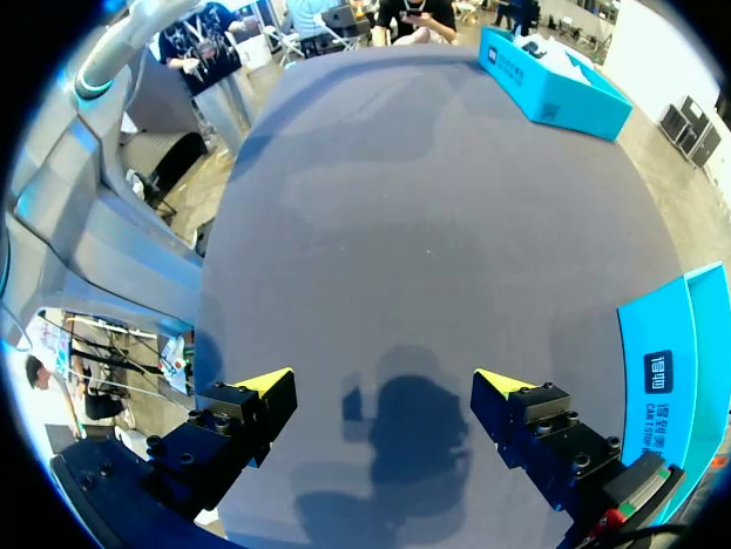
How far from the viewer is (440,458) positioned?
20.9 cm

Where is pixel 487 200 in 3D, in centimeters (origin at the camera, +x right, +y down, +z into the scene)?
(17.2, -10.8, 31.1)

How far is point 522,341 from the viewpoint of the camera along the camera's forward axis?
0.779 ft

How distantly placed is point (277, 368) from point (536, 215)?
0.413 m

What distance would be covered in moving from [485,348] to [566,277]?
0.157m

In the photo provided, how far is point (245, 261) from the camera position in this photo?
34.5cm

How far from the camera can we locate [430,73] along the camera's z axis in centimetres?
47.8

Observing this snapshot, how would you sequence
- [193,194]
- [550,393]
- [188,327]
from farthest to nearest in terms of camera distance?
[193,194] > [188,327] > [550,393]

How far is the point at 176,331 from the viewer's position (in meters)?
0.742

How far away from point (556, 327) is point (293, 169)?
471 millimetres

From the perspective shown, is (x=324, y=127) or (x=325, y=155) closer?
(x=325, y=155)

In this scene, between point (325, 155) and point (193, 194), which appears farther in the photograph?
point (193, 194)

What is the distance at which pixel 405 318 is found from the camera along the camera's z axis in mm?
274

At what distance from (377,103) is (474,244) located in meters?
0.380

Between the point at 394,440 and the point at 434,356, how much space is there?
0.352 feet

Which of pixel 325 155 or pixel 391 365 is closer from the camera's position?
pixel 391 365

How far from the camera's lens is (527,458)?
0.150 feet

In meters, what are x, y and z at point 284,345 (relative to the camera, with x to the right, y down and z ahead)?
(-0.102, 0.087, 0.288)

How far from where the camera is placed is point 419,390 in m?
0.243

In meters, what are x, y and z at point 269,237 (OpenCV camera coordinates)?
(-0.146, -0.056, 0.351)

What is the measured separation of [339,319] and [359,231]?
118 millimetres

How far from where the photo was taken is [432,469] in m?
0.205

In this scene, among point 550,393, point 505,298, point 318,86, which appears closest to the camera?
point 550,393
